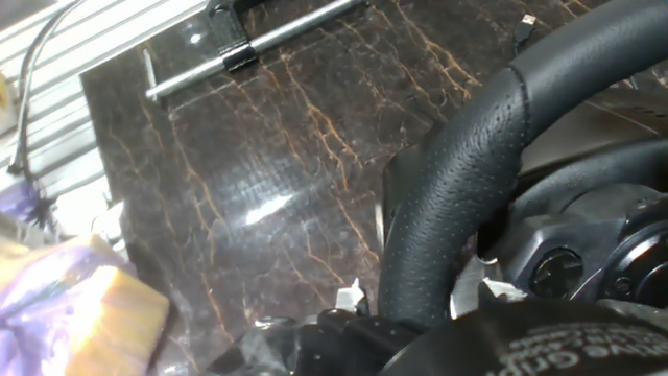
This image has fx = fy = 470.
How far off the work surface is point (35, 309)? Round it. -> 10 centimeters.
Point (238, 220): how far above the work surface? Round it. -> 0 centimeters.
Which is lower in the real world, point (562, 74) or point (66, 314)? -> Point (66, 314).
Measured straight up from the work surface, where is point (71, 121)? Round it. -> 0 centimeters.
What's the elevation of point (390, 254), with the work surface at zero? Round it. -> 21 centimeters.
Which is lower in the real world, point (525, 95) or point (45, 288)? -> Point (45, 288).
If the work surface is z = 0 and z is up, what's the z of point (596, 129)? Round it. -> 14 centimeters.
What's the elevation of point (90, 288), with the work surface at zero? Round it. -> 9 centimeters.
